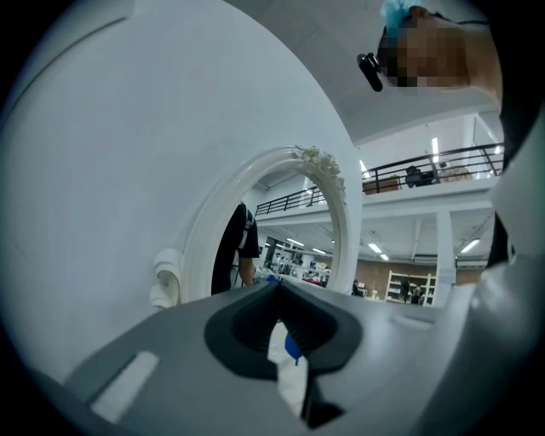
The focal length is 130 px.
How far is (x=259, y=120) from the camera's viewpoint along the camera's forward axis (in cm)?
30.4

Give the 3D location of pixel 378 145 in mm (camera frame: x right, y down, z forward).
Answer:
(3175, -2246, 2995)

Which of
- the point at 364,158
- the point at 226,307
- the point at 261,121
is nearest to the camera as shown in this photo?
the point at 226,307

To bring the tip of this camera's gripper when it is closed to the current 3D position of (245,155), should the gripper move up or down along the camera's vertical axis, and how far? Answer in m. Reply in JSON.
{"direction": "up", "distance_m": 0.199}

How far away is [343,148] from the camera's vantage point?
25.55 inches

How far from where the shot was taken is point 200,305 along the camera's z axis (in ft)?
0.20

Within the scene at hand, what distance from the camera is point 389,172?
239.7 cm

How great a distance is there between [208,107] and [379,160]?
504.6cm

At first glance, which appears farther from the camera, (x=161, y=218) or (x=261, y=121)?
(x=261, y=121)

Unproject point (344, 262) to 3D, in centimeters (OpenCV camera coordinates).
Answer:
(27.6, 18.0, 46.2)

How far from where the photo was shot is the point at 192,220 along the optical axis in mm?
209

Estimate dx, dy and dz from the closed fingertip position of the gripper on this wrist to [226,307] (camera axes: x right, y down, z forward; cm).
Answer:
(-3.6, -0.2, -4.9)

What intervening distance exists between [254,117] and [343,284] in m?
0.66

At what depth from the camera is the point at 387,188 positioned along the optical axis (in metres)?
2.30

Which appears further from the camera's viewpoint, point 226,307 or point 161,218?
point 161,218

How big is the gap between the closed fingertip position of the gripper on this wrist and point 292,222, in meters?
3.92

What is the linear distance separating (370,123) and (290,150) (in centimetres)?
446.8

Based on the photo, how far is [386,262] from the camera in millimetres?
4204

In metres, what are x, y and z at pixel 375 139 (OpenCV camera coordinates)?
(2.898, -2.275, 2.780)

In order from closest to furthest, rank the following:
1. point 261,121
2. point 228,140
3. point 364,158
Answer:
point 228,140, point 261,121, point 364,158

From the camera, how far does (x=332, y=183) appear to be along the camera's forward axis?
424mm

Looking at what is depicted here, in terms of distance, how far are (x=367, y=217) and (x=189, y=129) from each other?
2998 mm

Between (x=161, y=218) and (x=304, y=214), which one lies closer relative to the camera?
(x=161, y=218)

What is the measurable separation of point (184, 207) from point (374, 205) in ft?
9.87

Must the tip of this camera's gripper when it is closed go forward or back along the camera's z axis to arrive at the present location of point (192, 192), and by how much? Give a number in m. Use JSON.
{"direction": "forward", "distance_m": 0.099}

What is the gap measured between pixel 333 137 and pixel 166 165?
0.72 meters

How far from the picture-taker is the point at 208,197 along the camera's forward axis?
0.23 m
